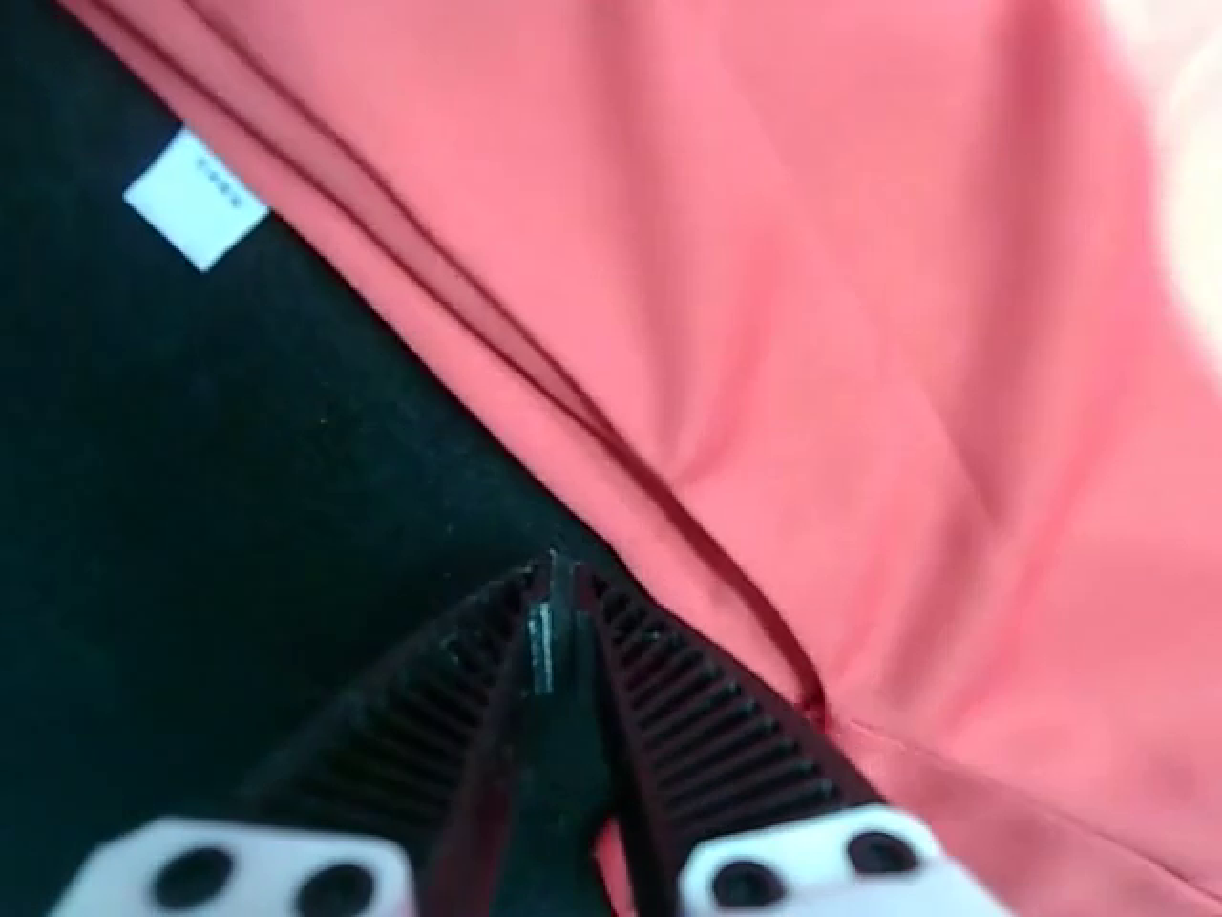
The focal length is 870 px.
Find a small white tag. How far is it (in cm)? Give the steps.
Location: (197, 197)
Opposite edges: (153, 161), (235, 243)
Size in pixels = sqrt((235 - 153)^2 + (243 - 161)^2) = 116 px
Real size: about 1.8 cm
Distance from the camera = focal length * real size / size in pixels = 870 * 1.8 / 116 = 13.5 cm
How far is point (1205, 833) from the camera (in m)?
0.162
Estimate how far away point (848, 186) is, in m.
0.150
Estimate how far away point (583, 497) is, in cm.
14.9
